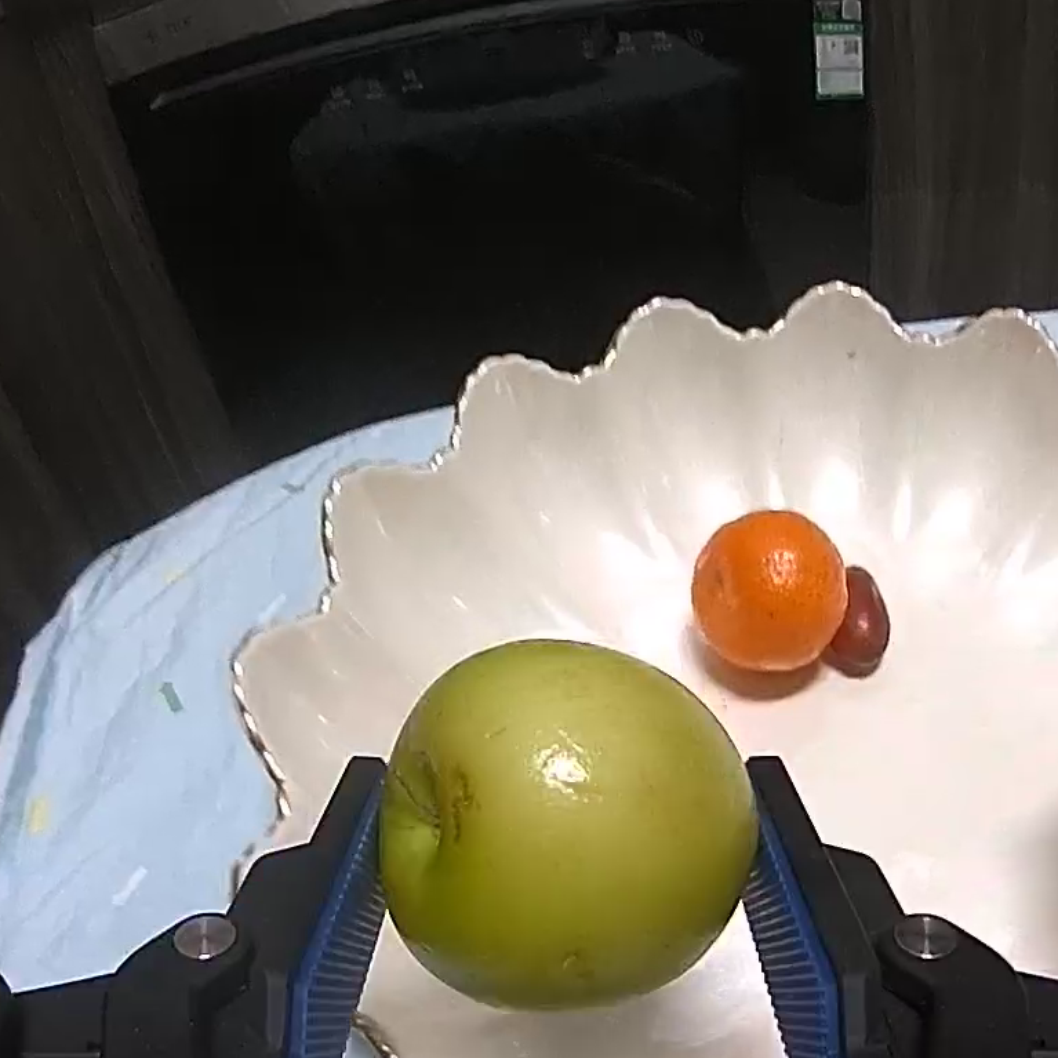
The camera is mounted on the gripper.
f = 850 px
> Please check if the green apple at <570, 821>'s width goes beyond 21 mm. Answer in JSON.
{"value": true}
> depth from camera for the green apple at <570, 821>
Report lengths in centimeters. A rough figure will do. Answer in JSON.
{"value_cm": 8}
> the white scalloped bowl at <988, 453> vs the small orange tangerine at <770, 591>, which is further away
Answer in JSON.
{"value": "white scalloped bowl"}
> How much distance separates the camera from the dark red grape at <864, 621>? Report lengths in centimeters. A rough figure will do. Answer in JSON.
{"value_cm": 23}
